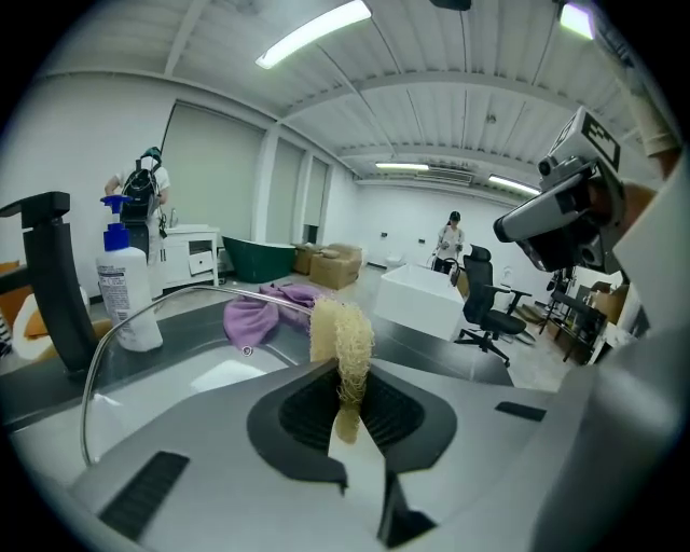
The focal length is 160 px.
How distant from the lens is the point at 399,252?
453.2 cm

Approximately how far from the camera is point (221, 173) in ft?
6.12

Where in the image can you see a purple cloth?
(259, 313)

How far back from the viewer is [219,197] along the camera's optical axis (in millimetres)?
1982

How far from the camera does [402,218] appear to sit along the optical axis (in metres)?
4.30

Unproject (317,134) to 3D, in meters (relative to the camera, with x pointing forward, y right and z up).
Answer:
(2.652, -0.539, 2.907)

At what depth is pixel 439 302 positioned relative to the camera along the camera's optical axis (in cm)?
118.9

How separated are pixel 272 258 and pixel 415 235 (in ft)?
12.14

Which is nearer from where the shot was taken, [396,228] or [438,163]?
[438,163]

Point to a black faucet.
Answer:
(52,283)

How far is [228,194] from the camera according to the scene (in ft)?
6.84

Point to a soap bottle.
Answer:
(121, 289)

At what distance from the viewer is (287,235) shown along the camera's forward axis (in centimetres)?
336.1

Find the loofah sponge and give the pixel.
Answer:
(342, 340)

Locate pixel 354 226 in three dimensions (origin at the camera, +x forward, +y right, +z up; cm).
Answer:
(508.8, 32.4, 161.1)

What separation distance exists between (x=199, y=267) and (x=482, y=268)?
3237 millimetres

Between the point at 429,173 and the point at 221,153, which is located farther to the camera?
the point at 429,173

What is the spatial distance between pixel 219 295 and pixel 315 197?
3070mm

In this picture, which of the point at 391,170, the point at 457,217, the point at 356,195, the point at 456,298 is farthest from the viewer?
the point at 356,195

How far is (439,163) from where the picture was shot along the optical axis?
2.88m

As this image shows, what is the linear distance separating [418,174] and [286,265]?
3726mm
